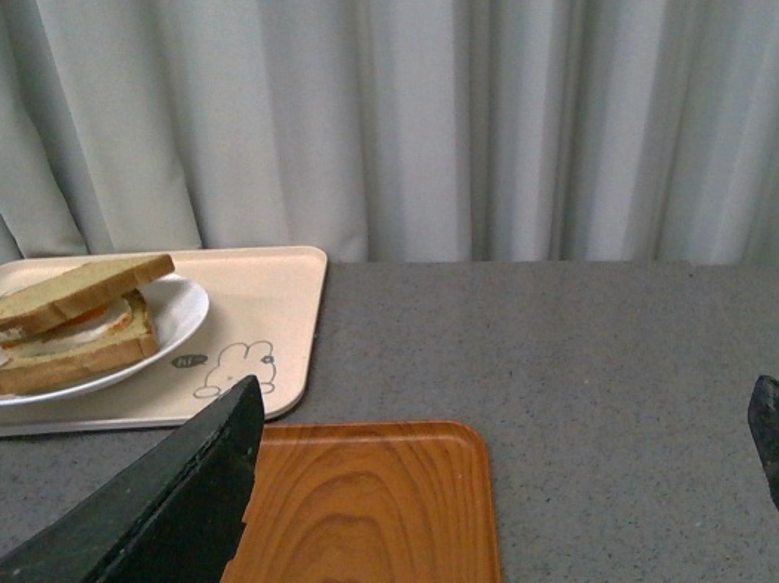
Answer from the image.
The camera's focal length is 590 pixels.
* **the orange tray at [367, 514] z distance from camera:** 39.6cm.
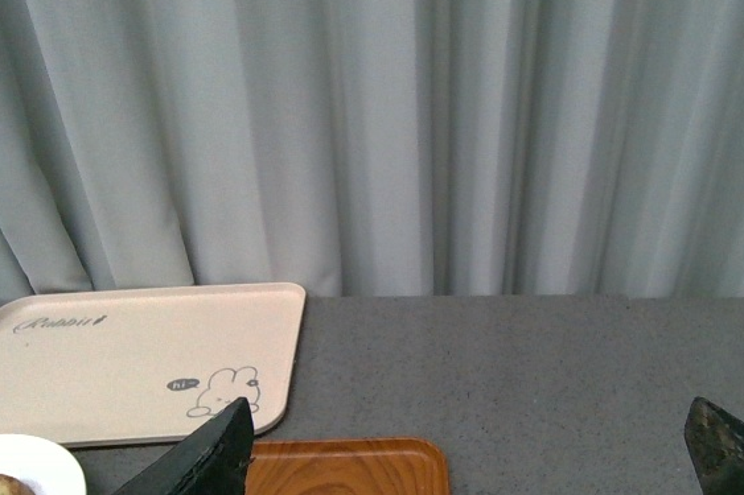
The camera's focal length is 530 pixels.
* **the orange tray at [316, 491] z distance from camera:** 42.5cm.
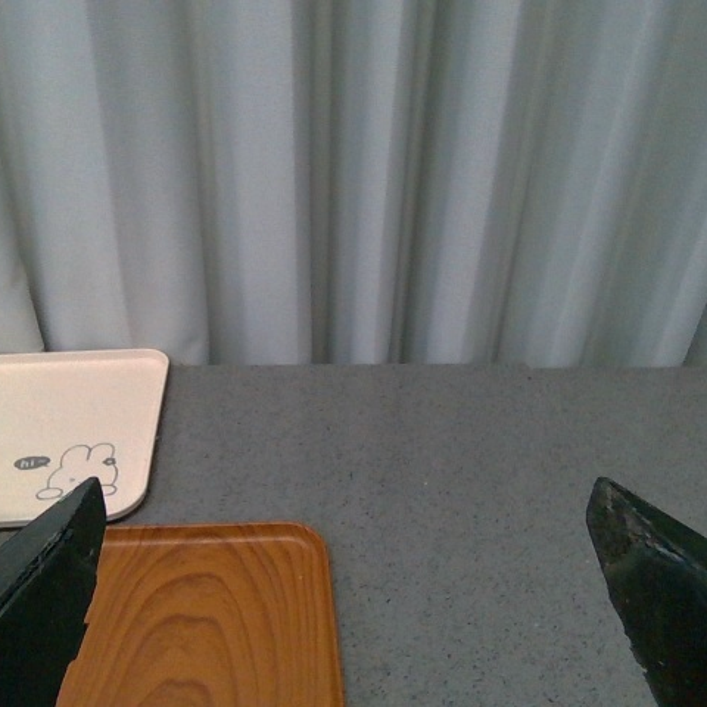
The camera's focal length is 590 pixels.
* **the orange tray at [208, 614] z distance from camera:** 39.6cm.
